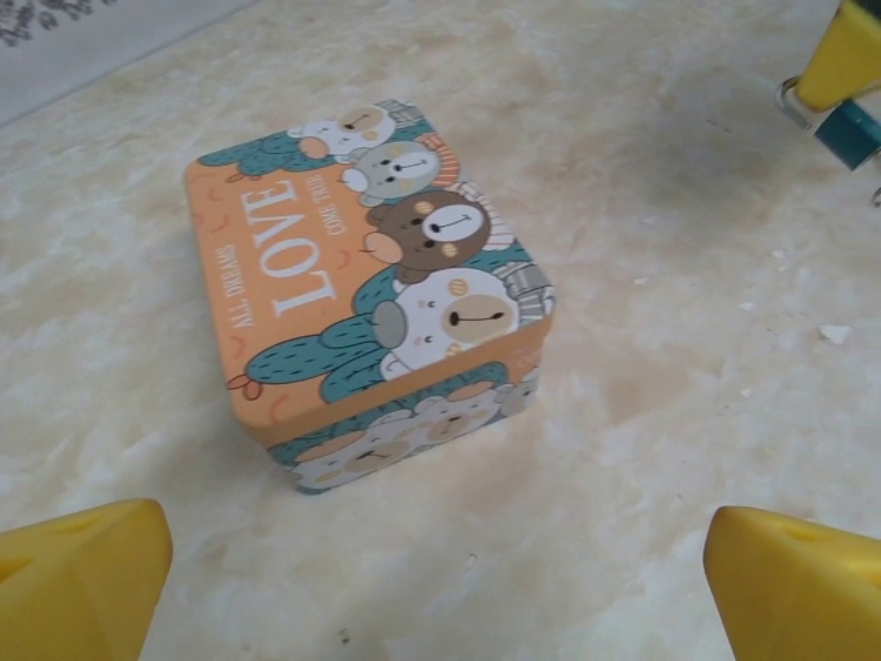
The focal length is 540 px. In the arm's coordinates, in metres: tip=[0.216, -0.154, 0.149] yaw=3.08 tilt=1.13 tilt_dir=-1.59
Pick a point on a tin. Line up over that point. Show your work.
Tin: at (365, 303)
Spot straight below the gripper: (460, 656)
Error right in the image ≈ -0.033 m
Error up in the image ≈ 0.111 m
Image right, in the arm's axes = (cos(yaw), sin(yaw)) = (cos(3.08), sin(3.08)) = (-0.998, 0.062)
Image up, in the arm's axes = (-sin(yaw), cos(yaw)) = (-0.062, -0.998)
Move = error right × image right + error up × image up = -0.033 × (-0.998, 0.062) + 0.111 × (-0.062, -0.998) = (0.026, -0.113) m
Goal = tip + move = (0.216, -0.154) + (0.026, -0.113) = (0.242, -0.267) m
Distance to move = √(0.026² + (-0.113)²) = 0.116 m
Lined up before the move (within 0.02 m)? 0.116 ≥ 0.02, so no
